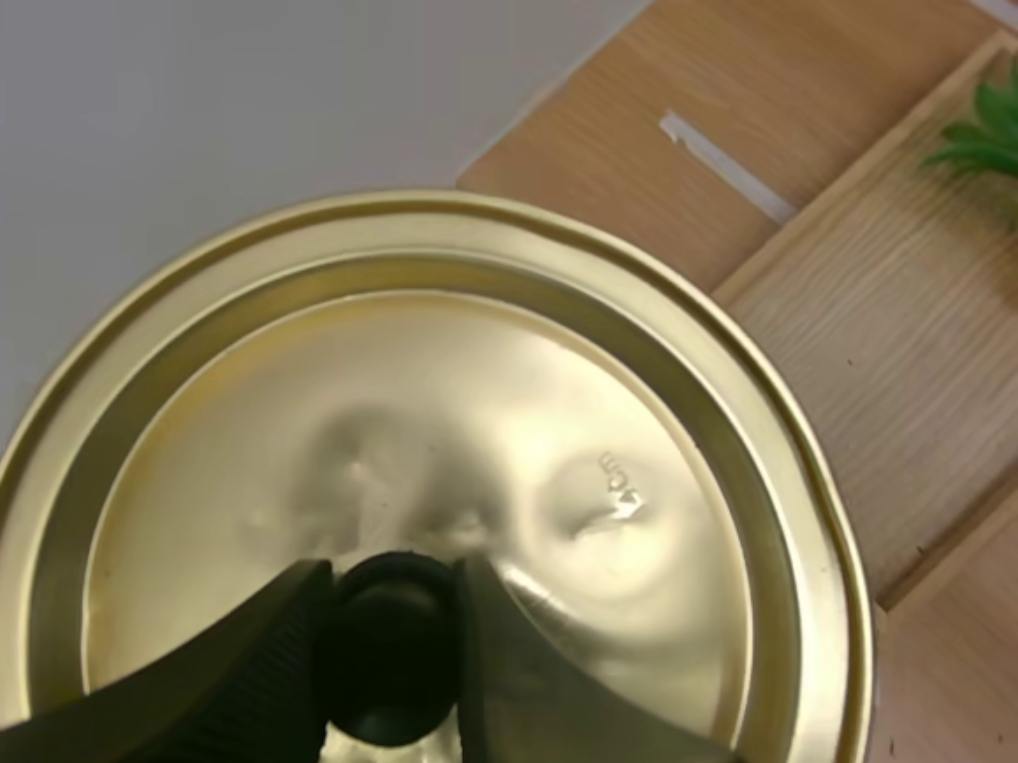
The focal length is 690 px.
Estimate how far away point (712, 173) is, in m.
0.362
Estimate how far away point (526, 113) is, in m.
0.382
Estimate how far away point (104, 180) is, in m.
0.412
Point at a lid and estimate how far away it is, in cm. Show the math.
Position in the image: (445, 377)
Edge pixels: (14, 438), (852, 543)
Apparent size = √((852 − 14)² + (543 − 438)²) = 845 px
Actual size ≈ 15.8 cm
Distance from the camera = focal length × actual size / apparent size = 690 × 15.8 / 845 = 12.9 cm
